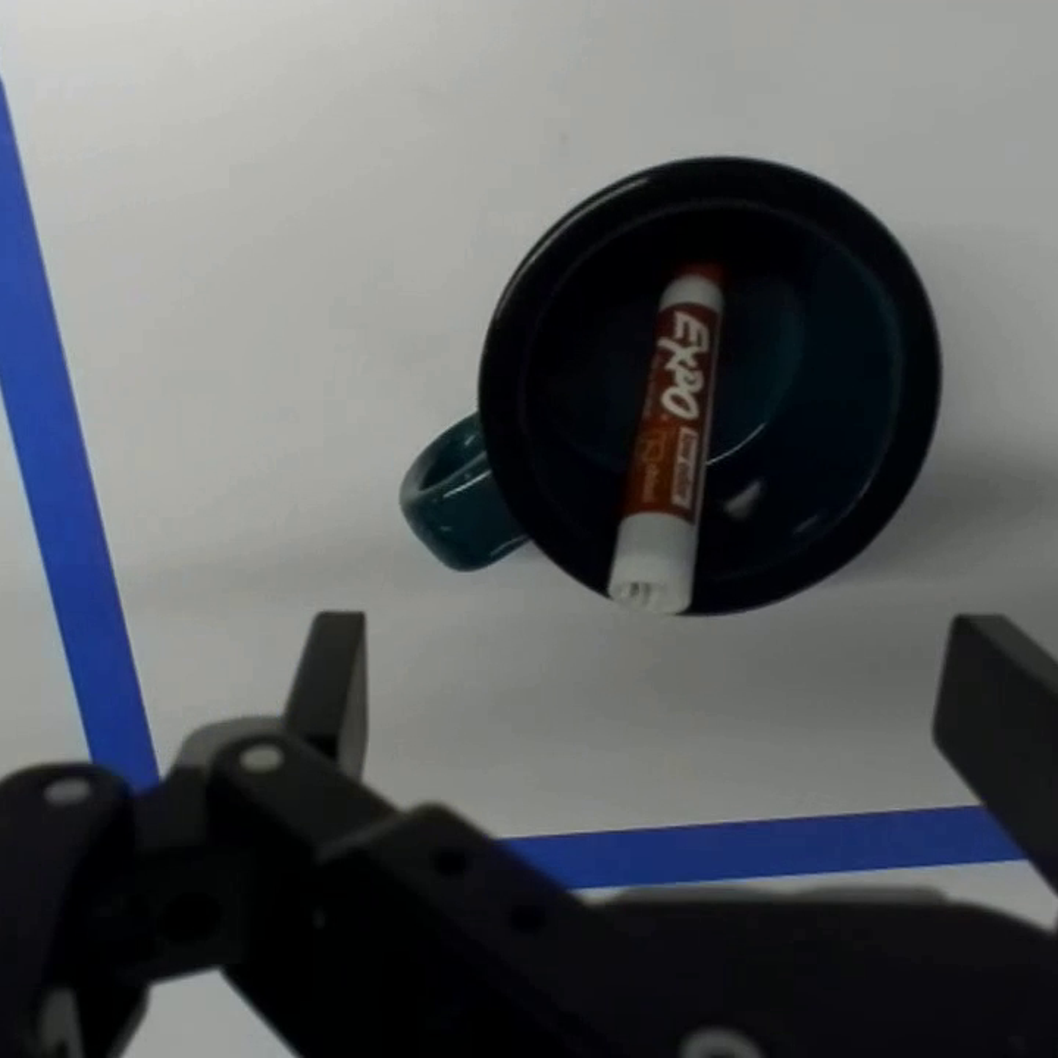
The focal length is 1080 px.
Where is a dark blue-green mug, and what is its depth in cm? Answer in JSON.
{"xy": [829, 369], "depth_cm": 28.1}
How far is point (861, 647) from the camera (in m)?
0.357
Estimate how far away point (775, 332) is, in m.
0.305
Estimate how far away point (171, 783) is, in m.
0.119
